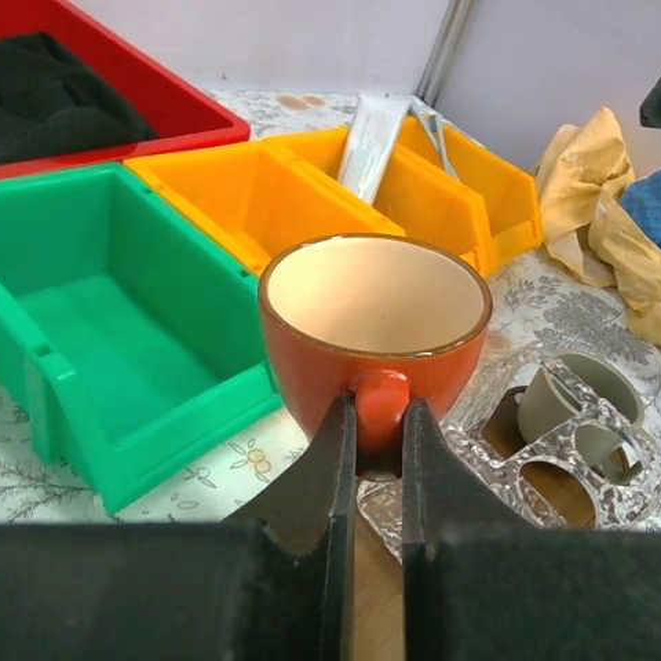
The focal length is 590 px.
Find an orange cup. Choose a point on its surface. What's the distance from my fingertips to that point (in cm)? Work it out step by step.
Where the fingertips would meet: at (385, 411), depth ≈ 14.9 cm
Orange cup: at (376, 306), depth ≈ 17.9 cm
Ahead = object depth - fingertip depth = 17.9 - 14.9 = 3.0 cm
Right of the fingertips ≈ -0.3 cm
Down from the fingertips ≈ -2.8 cm
Straight-line distance = sqrt(ahead^2 + right^2 + down^2) = sqrt(3.0^2 + (-0.3)^2 + (-2.8)^2) = 4.1 cm
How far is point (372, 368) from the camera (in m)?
0.14
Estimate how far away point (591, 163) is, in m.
0.70
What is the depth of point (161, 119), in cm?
49.6
